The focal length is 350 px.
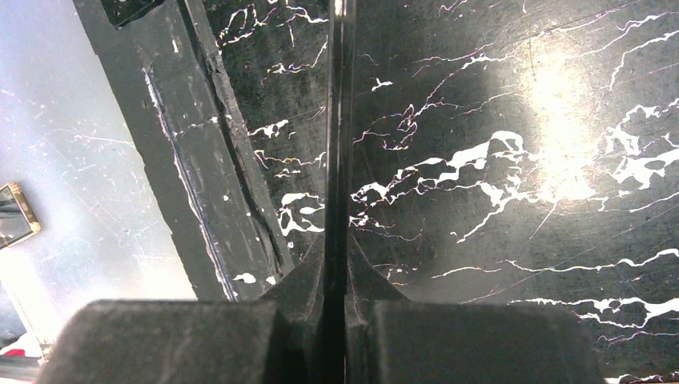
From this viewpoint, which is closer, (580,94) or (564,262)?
(580,94)

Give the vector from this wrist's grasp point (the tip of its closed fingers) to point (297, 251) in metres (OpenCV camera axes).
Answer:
(-0.033, 0.036, 0.185)

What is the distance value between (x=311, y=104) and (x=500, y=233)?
178mm

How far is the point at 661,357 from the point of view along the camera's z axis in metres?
0.24

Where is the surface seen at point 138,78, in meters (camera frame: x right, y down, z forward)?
(-0.205, -0.119, 0.348)

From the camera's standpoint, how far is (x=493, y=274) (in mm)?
267

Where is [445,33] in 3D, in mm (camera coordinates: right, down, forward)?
(71, -109, 232)

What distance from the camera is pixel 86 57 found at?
1.203 ft

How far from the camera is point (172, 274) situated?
1.364 ft

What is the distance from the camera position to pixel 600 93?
0.688ft

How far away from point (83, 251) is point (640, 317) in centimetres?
61.4

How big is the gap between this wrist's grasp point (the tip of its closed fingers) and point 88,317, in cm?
11.7

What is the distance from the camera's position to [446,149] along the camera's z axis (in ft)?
0.83

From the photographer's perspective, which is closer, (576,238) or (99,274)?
(576,238)

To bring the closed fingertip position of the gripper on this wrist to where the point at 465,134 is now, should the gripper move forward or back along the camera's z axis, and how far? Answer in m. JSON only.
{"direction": "forward", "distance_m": 0.097}

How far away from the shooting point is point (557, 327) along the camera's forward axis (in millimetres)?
33

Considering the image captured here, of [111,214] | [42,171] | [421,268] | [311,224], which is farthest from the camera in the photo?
[42,171]

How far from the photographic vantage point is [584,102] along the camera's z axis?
214 millimetres

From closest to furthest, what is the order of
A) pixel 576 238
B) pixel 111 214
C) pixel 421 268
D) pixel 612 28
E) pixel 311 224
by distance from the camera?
pixel 612 28 < pixel 576 238 < pixel 421 268 < pixel 311 224 < pixel 111 214

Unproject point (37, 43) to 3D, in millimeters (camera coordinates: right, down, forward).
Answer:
(-345, -173, 391)

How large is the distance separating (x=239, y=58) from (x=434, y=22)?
164mm

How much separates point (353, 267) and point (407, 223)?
0.19 meters

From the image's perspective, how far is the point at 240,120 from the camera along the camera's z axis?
0.32 metres

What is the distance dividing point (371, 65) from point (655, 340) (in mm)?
277

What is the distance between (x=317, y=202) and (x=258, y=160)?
0.07 meters

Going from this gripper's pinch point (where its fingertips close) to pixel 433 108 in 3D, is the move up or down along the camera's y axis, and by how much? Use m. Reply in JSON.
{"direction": "up", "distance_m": 0.080}

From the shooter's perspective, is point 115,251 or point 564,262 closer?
point 564,262
